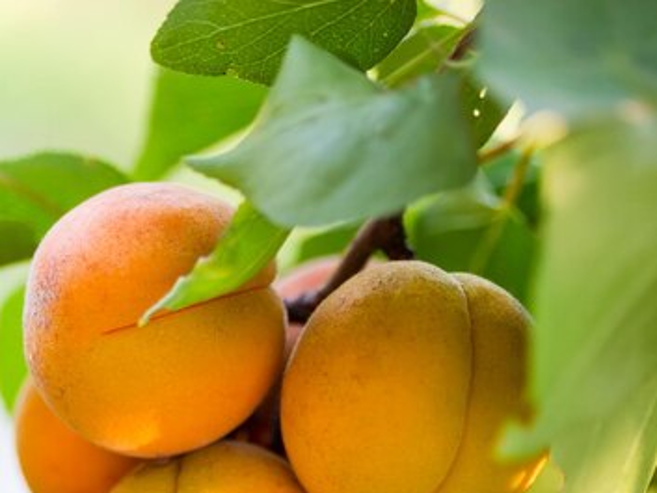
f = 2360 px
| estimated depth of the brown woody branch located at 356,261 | 17.2 inches. |
